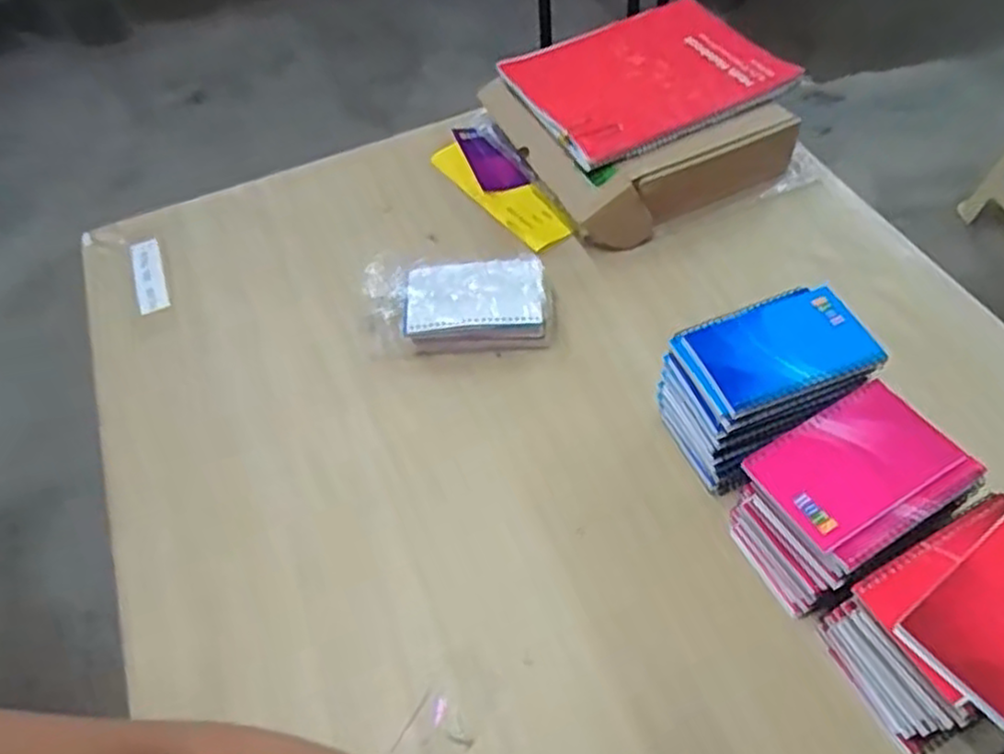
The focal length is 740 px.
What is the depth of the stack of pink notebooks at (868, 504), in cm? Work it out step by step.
Opposite edges: (749, 561), (929, 422)
True size: about 16.7 cm
Size in pixels = sqrt((929 - 749)^2 + (561 - 422)^2) = 227 px
Distance from the camera = focal length * true size / size in pixels = 740 * 16.7 / 227 = 54.4 cm
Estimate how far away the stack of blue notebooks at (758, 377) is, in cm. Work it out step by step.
Opposite edges: (674, 441), (843, 301)
True size: about 18.0 cm
Size in pixels = sqrt((843 - 674)^2 + (441 - 301)^2) = 219 px
Distance from the camera = focal length * true size / size in pixels = 740 * 18.0 / 219 = 60.8 cm
